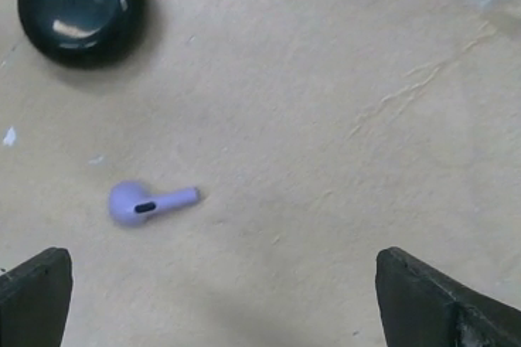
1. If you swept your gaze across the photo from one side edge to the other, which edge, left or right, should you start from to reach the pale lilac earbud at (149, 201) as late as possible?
Right.
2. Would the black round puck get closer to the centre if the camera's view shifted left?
Yes.
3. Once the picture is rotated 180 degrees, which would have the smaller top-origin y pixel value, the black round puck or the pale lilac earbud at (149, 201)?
The pale lilac earbud.
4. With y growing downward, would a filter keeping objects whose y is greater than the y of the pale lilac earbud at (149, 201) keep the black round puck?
No.
